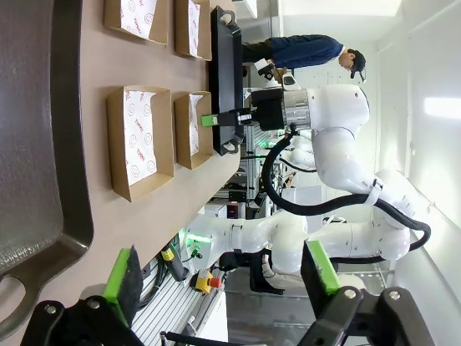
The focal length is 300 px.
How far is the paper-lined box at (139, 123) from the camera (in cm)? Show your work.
True span ≈ 15.7 cm
Edges: (138, 85), (142, 195)
Apparent span = √((142 - 138)² + (195 - 85)²) = 110 px
Distance from the camera = focal length × true span / apparent span = 300 × 15.7 / 110 = 42.8 cm
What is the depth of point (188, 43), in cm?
55.8
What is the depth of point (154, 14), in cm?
43.4
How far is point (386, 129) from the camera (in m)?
4.16
